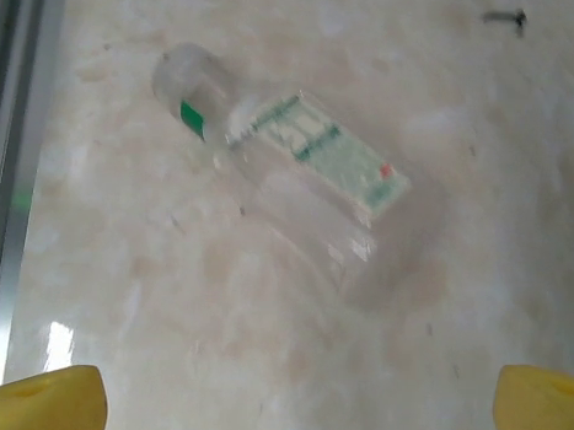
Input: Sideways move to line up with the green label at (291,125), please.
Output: left: 0.3 cm
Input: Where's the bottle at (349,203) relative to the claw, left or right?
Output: right
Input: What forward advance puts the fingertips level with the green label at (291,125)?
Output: ~14.2 cm
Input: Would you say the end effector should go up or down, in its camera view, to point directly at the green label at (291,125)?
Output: up
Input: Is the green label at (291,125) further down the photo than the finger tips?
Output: no
